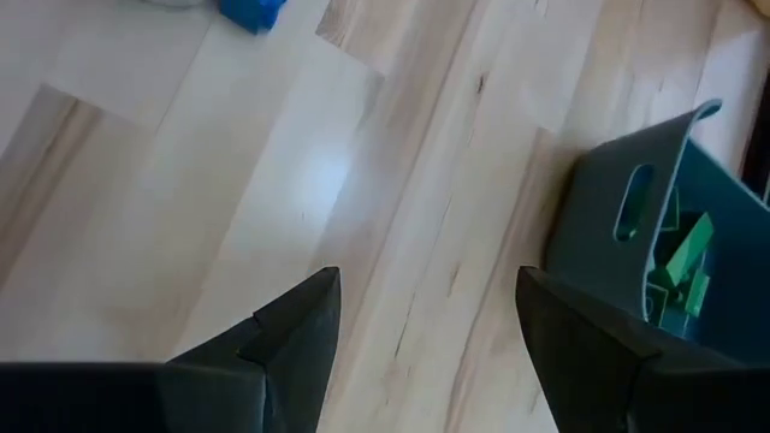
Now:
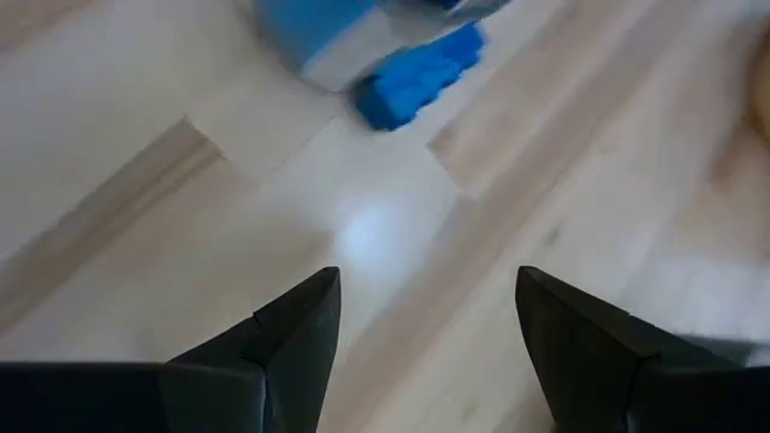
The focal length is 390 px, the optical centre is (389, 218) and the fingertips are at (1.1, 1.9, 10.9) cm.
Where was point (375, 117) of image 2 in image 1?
[247, 19]
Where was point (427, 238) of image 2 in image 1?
[352, 129]
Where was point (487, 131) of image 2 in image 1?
out of view
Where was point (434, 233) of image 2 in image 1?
[358, 121]
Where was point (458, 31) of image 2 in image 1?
out of view
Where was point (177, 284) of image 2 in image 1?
[119, 253]
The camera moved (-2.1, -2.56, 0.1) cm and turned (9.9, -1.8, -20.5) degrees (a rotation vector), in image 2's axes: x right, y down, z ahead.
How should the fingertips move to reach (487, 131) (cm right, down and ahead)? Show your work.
Match in image 1: out of view, so can't triangulate
Depth by eye ≈ 22.1 cm
Right of the camera = (x − centre x) × depth / focal length = (487 − 389) × 22.1 / 390 = 5.6 cm
Down from the camera = (y − centre y) × depth / focal length = (131 − 218) × 22.1 / 390 = -4.9 cm
Offset = (right, down, depth) − fingertips = (5.6, -4.9, 22.1) − (1.1, 1.9, 10.9) = (4.5, -6.8, 11.2) cm
Between the fingers? no
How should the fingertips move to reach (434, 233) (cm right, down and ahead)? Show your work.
Match in image 1: (358, 121)
Lens distortion: small
Without the rotation = (358, 121) rotated by (-9.9, 1.8, 20.5) degrees = (394, 187)
Parallax in y = 187 − 233 = -46 px
Pixels from centre = 187 − 218 = -31 px
Depth = (focal length × move down − pixels from centre × move ahead) / parallax = (390 × (-2.56) − (-31) × 0.1) / (-46) = (-998.4 − (-3.1)) / (-46) = -995.3 / (-46) = 21.6 cm
Right of the camera = (x − centre x) × depth / focal length = (434 − 389) × 21.6 / 390 = 2.5 cm
Down from the camera = (y − centre y) × depth / focal length = (233 − 218) × 21.6 / 390 = 0.8 cm
Offset = (right, down, depth) − fingertips = (2.5, 0.8, 21.6) − (1.1, 1.9, 10.9) = (1.4, -1.1, 10.7) cm
Between the fingers? no
